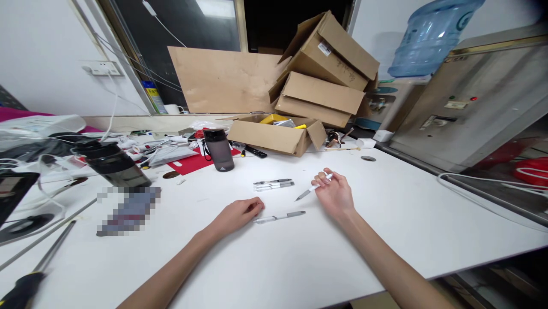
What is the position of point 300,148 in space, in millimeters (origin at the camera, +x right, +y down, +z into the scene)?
(98, -24, 646)

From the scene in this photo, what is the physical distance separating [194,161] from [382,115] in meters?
1.236

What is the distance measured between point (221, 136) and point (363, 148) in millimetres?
763

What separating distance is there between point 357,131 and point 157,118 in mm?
1549

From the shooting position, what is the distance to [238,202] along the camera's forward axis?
34.0 centimetres

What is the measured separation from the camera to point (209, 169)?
1.850 ft

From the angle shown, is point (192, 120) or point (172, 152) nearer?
point (172, 152)

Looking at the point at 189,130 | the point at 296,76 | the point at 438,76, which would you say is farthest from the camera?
the point at 189,130

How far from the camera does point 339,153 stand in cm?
73.5

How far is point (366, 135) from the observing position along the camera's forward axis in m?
0.951

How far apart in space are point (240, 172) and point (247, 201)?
0.737ft

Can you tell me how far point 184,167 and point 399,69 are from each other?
1.410m

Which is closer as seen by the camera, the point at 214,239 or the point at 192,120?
the point at 214,239

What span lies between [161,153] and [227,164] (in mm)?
332

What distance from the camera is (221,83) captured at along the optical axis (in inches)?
38.48

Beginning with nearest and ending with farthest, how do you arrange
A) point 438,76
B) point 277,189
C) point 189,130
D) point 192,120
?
point 277,189, point 438,76, point 189,130, point 192,120

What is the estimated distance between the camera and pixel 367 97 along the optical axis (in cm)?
106.0

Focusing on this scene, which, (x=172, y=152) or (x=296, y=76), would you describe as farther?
(x=296, y=76)

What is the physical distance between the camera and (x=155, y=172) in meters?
0.551

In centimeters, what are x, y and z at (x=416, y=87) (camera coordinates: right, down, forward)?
(74.5, -46.8, 73.0)

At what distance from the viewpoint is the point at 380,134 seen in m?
0.830

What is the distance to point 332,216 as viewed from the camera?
12.09 inches

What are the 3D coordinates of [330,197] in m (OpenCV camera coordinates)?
(0.123, 0.144, 0.328)
